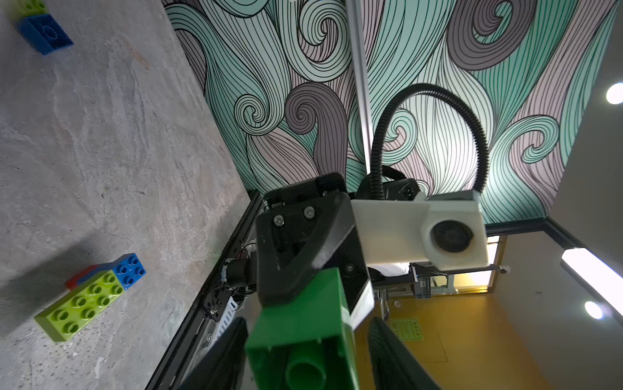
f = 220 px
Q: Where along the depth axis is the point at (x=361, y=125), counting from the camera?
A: Approx. 647 millimetres
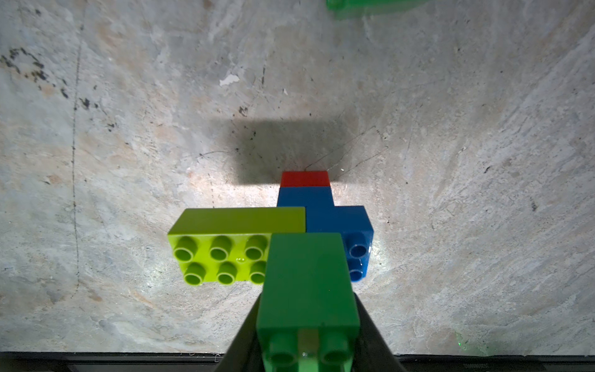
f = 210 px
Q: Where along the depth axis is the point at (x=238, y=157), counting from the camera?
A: Approx. 143 millimetres
